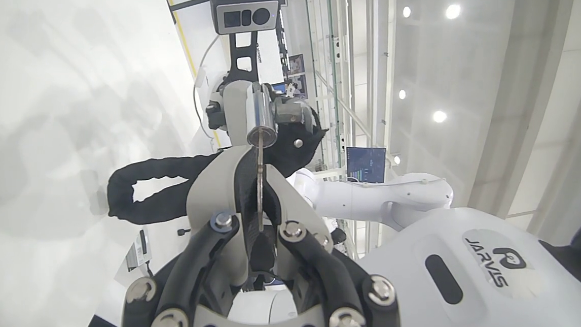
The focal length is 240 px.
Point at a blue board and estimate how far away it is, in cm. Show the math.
Location: (366, 162)
Endpoints: (347, 165), (385, 165)
Size in pixels = 385 - 347 = 38 px
True size ≈ 56.3 cm
Distance from the camera = focal length * true size / size in pixels = 240 * 56.3 / 38 = 355.6 cm
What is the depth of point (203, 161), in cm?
24.6
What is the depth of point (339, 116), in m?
5.26
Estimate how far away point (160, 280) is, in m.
0.08
